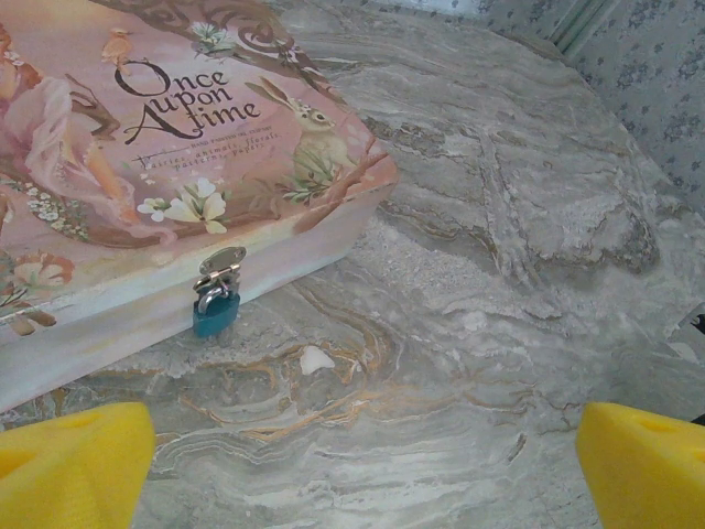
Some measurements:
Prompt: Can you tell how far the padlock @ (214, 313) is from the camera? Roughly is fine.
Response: 223mm

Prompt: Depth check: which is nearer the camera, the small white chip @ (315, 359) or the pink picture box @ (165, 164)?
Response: the pink picture box

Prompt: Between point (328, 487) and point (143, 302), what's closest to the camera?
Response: point (143, 302)

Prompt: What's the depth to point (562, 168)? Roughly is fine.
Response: 503mm

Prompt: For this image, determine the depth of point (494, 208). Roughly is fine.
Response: 414mm

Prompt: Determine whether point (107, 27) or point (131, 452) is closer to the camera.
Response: point (131, 452)

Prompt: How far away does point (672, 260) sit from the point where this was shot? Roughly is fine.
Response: 483mm

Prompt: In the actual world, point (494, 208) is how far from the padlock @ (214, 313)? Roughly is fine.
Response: 291mm

